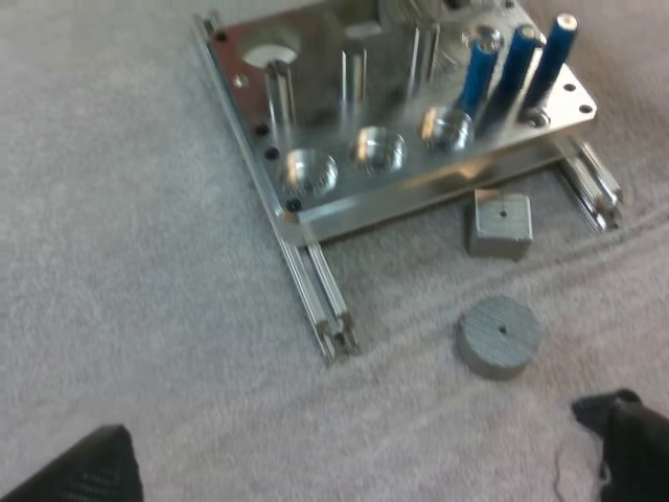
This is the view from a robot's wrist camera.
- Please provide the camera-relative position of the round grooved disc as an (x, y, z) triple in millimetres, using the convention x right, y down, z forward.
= (98, 46, 409)
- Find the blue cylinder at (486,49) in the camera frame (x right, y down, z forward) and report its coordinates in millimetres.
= (94, -143, 432)
